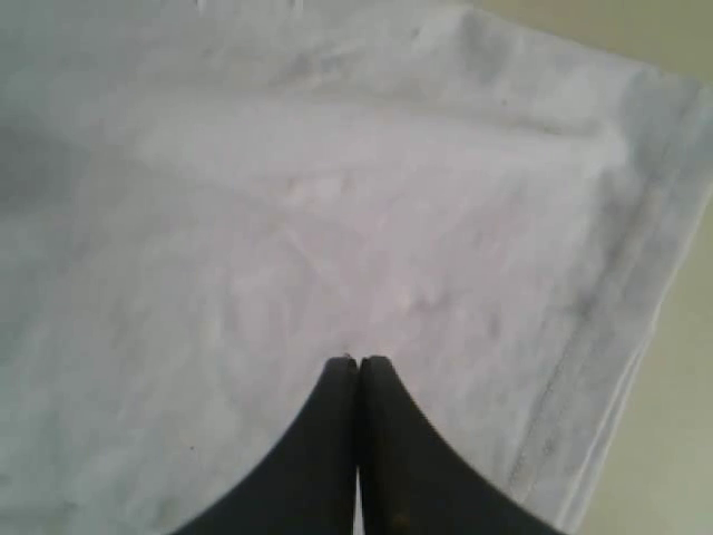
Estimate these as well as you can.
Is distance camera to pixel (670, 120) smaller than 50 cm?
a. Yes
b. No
a. Yes
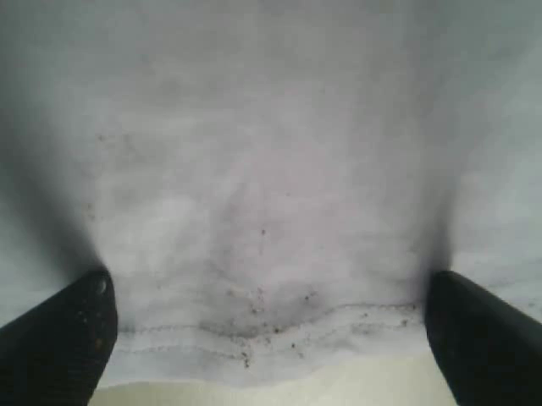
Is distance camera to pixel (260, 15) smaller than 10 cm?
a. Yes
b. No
a. Yes
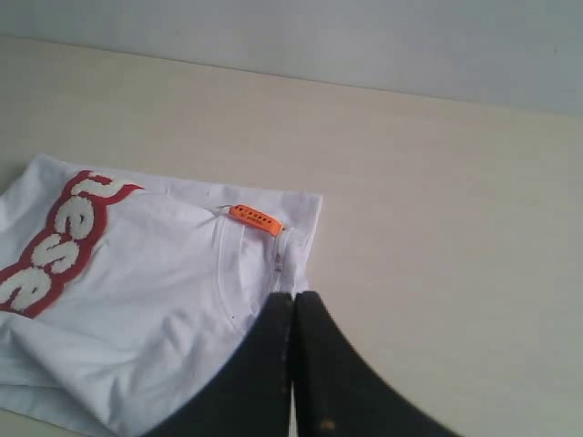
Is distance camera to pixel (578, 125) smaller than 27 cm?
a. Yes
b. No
b. No
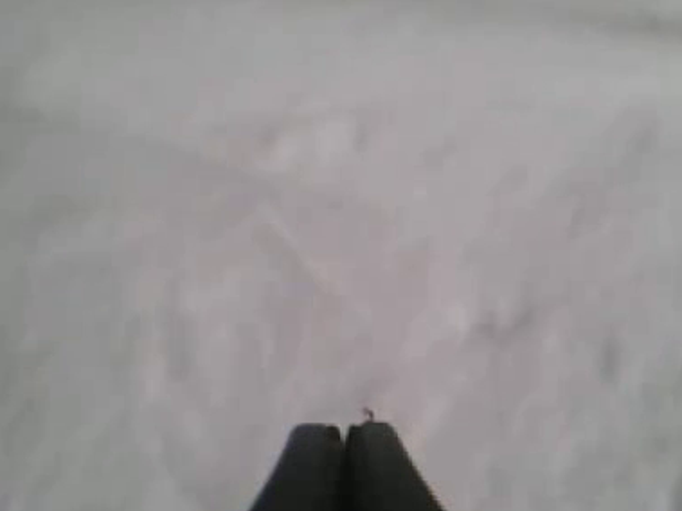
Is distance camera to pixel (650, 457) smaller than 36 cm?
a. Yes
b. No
a. Yes
